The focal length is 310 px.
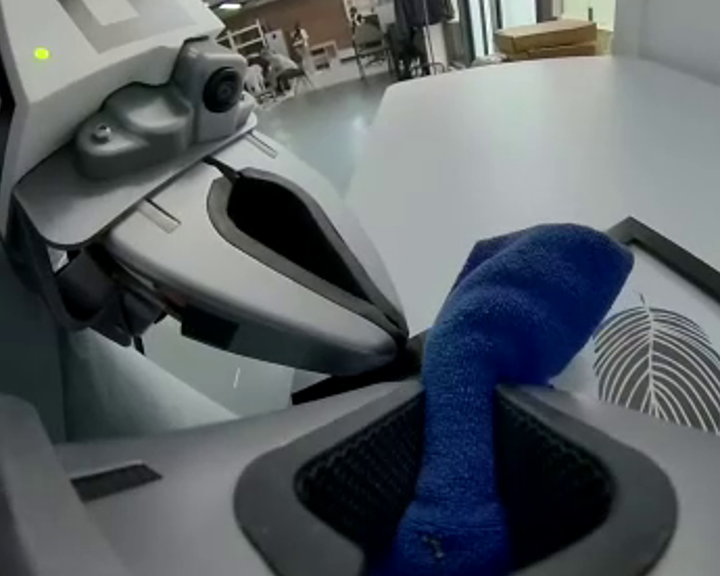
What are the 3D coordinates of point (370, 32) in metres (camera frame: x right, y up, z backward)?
(-0.072, 3.355, -3.430)

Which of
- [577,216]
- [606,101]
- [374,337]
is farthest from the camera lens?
[606,101]

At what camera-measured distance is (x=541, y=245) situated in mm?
96

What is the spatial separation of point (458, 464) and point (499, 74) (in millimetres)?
636

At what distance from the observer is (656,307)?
102 mm

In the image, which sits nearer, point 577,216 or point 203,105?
point 203,105

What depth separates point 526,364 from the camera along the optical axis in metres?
0.099

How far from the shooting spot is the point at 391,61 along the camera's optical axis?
10.712ft

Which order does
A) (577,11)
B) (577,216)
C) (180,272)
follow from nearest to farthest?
(180,272) < (577,216) < (577,11)

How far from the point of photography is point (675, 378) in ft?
0.272

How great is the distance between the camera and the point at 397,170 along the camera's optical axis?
287 millimetres

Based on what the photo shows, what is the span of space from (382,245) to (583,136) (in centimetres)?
23.3

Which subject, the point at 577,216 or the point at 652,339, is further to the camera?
the point at 577,216

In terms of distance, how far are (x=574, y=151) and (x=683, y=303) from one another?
0.188 meters

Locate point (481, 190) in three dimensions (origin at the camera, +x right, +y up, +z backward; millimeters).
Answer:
(90, 73, -219)

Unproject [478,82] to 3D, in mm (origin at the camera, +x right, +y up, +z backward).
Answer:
(193, 361, -450)

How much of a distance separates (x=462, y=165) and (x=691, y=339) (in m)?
0.225

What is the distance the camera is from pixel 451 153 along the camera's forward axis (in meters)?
0.279

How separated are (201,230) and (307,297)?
0.042 metres

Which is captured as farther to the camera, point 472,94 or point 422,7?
point 422,7

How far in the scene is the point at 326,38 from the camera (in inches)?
154.53

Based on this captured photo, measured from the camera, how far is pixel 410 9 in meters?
2.197

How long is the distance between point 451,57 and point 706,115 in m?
3.596
